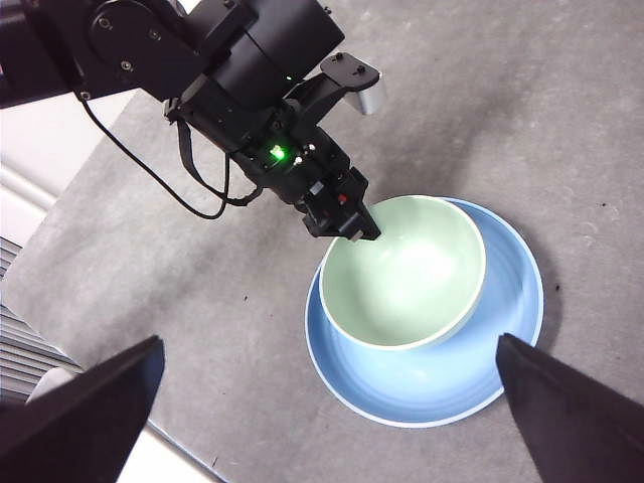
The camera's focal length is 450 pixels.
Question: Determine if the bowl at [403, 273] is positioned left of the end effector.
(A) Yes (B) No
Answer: B

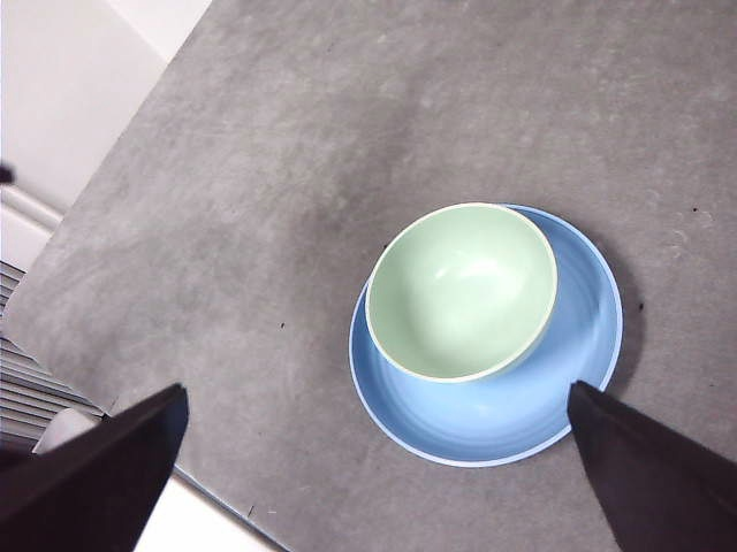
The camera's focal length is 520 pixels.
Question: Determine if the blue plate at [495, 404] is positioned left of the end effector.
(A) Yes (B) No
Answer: B

